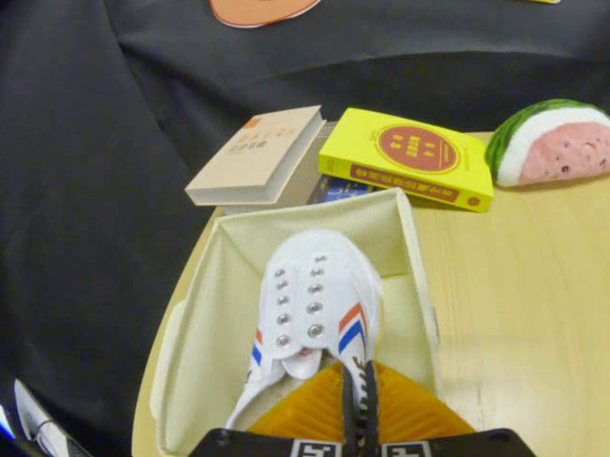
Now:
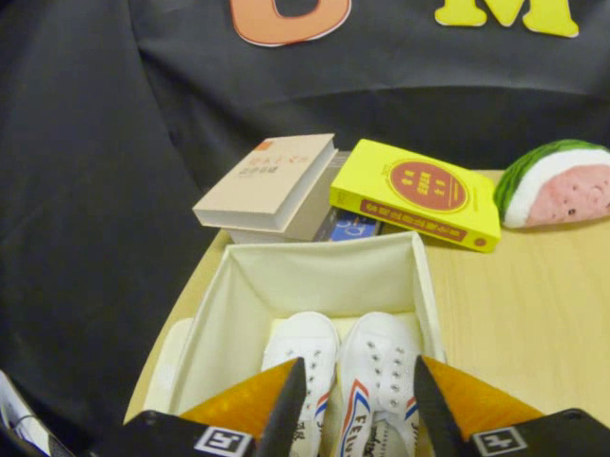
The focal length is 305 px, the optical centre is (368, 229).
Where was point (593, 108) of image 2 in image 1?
[581, 70]
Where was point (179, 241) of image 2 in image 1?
[177, 225]
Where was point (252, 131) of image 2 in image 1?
[239, 110]
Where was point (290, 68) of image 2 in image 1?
[272, 46]
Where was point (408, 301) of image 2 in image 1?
[400, 263]
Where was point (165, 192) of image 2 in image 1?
[158, 177]
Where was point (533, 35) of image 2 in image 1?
[515, 1]
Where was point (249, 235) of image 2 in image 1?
[241, 209]
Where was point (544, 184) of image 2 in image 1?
[534, 142]
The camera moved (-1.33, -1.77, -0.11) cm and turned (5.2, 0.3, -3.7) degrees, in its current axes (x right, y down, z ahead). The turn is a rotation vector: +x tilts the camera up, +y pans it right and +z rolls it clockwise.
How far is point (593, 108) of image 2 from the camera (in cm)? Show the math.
Same point in image 1: (581, 70)
Lens distortion: too large to triangulate
Estimated depth ≈ 54.8 cm
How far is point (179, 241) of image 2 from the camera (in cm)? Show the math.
Same point in image 1: (177, 225)
Lens distortion: too large to triangulate
Estimated depth ≈ 72.8 cm
